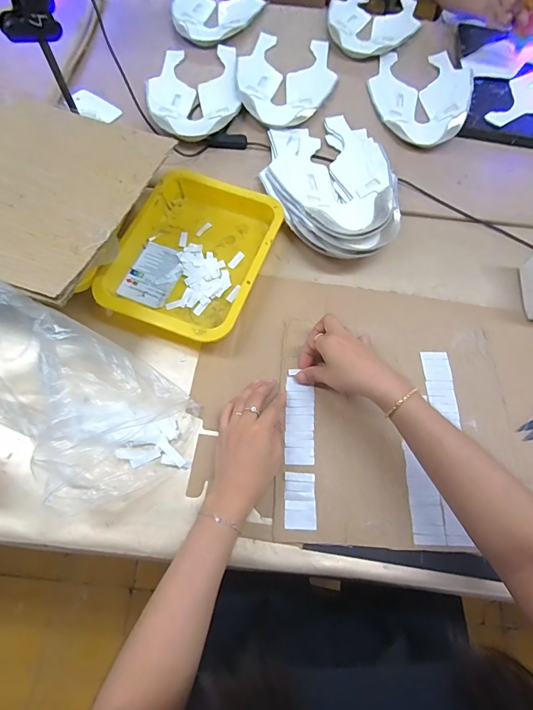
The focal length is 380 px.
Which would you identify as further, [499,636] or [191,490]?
[499,636]

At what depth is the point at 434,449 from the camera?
0.389 m

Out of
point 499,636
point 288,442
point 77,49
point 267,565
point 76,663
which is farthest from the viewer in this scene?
point 76,663

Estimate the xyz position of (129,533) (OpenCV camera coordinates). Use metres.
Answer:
(-0.156, 0.204, 0.439)

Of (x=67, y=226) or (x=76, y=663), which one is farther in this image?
(x=76, y=663)

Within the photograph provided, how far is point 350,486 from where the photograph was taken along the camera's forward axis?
458 mm

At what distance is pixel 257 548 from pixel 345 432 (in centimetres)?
16.9

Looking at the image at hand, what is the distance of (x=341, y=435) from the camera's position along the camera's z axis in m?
0.476

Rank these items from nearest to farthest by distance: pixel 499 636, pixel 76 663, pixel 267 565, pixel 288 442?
pixel 267 565, pixel 288 442, pixel 499 636, pixel 76 663

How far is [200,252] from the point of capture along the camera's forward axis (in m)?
0.574

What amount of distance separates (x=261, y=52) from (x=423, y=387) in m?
0.705

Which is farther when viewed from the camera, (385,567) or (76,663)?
(76,663)

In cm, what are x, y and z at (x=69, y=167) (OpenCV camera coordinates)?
(-25.7, -24.6, 50.2)

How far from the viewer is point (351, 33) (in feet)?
2.540

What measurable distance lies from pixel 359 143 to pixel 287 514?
0.600 m

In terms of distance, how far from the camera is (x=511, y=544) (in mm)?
344

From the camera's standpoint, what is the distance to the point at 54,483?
401 millimetres

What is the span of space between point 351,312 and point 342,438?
18.2 centimetres

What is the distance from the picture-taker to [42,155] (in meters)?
0.513

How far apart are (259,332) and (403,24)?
739mm

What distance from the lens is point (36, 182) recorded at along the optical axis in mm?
484

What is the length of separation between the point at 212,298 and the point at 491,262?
16.97 inches

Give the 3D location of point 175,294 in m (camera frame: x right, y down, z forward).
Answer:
(-0.129, -0.087, 0.549)
